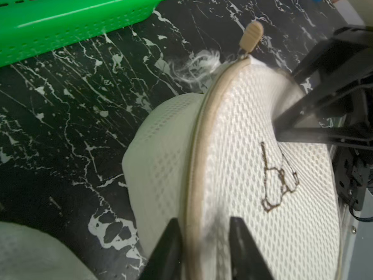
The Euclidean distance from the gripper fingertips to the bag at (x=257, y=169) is 4.3 centimetres.
